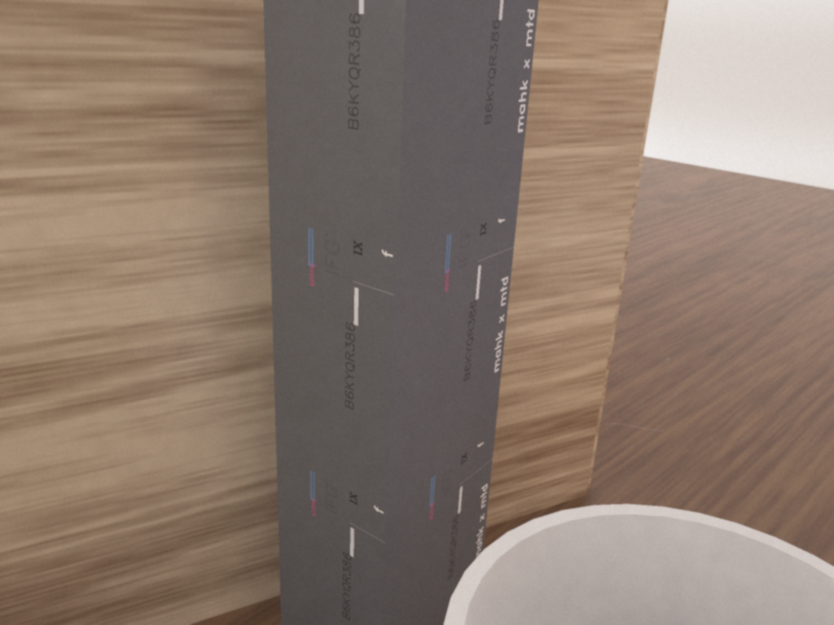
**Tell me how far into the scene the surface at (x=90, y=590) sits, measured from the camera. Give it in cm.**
21.4 centimeters, roughly.

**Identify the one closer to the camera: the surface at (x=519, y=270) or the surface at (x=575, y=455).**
The surface at (x=519, y=270).

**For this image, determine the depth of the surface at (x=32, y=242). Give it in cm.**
It's 17.4 centimeters away.

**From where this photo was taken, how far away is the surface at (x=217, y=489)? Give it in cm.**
Roughly 22.3 centimeters.

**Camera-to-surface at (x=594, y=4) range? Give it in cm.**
I'd estimate 22.5 centimeters.

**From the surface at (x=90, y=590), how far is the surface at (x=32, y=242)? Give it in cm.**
Looks like 10.5 centimeters.

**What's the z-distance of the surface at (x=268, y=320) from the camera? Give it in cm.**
That's 21.1 centimeters.

